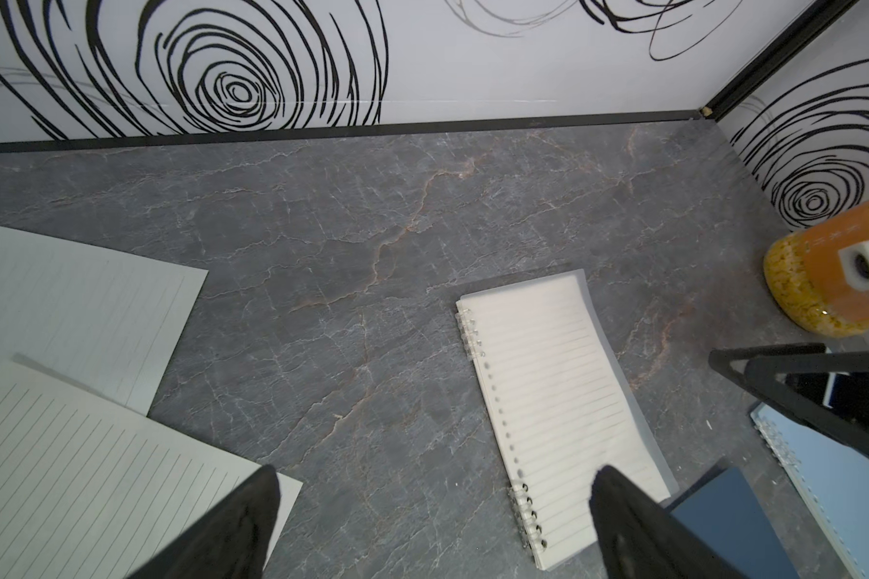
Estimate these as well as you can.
Would the gripper have to move left or right to meet the page near (89, 308)? Answer: I'd say left.
Would the gripper have to move left or right to meet the navy notebook near (722, 513)? Answer: I'd say right.
Along the approach direction, how far is the page near (89, 308) past the fingertips? No need to be exact. Answer: 15cm in the pointing direction.
What up/down adjustment of the end effector, in its own frame, centers it on the navy notebook near (722, 513)? No need to be exact. Answer: Offset is 22cm down.
How much distance separates the camera from the navy notebook near (722, 513)? No need to be exact. Answer: It's 30cm away.
